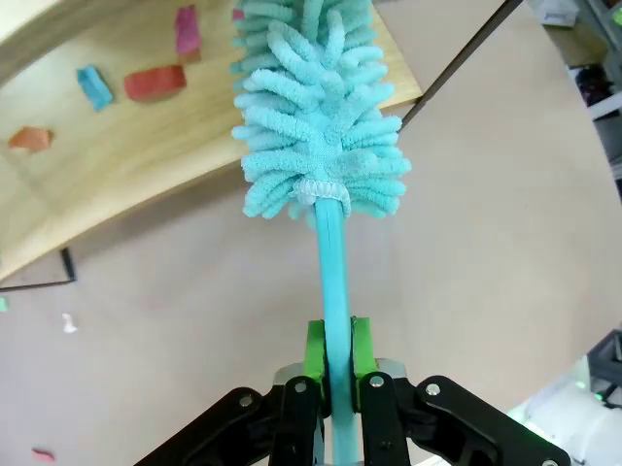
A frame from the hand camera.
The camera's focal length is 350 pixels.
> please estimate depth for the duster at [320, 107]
Around 12.4 cm.
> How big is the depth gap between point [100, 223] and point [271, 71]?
About 9.3 cm.
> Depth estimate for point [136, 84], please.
Around 22.5 cm.
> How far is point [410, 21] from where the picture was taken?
I'd say 42.0 cm.
